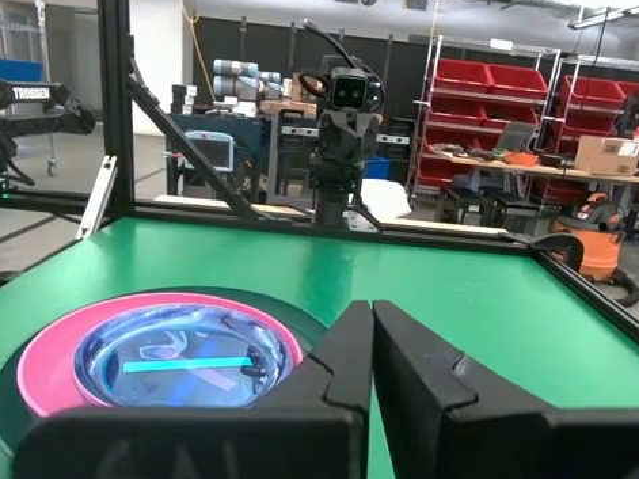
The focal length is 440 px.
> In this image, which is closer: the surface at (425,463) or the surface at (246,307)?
The closer one is the surface at (425,463).
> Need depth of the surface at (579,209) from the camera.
Around 2962 millimetres.
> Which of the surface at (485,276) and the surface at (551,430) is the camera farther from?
The surface at (485,276) is the farther one.
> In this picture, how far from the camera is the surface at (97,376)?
295 millimetres or so.
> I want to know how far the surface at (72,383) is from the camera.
279 millimetres or so.
